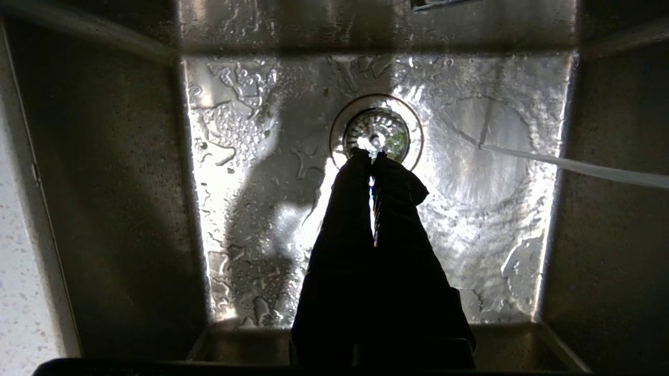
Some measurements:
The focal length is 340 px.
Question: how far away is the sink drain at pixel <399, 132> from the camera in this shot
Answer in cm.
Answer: 43.8 centimetres

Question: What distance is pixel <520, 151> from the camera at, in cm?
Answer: 43.7 centimetres

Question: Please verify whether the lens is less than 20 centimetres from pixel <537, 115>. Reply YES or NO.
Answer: NO

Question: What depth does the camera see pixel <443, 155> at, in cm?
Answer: 44.3 centimetres

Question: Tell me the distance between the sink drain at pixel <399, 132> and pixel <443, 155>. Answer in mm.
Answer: 65 millimetres

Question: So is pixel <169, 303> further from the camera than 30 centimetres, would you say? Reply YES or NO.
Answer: YES

